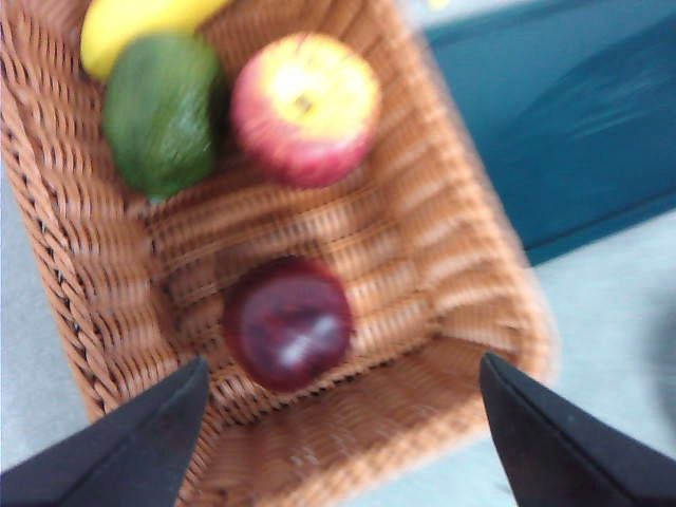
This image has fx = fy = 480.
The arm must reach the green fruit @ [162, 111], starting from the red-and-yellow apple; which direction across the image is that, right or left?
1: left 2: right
1: left
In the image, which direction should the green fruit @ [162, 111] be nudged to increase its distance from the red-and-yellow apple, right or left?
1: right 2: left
2: left
